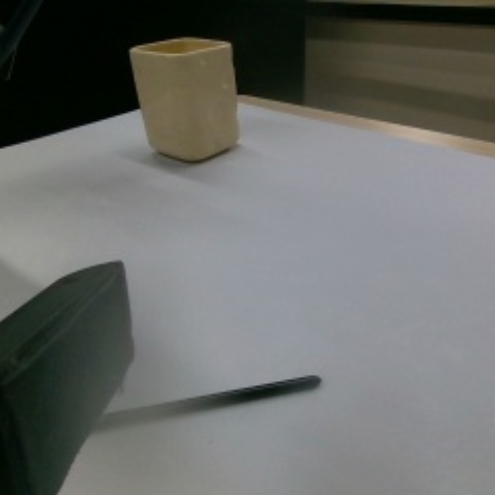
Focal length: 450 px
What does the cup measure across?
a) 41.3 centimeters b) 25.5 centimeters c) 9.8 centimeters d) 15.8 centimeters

c)

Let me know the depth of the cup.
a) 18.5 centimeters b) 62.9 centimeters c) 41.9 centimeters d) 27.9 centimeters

c)

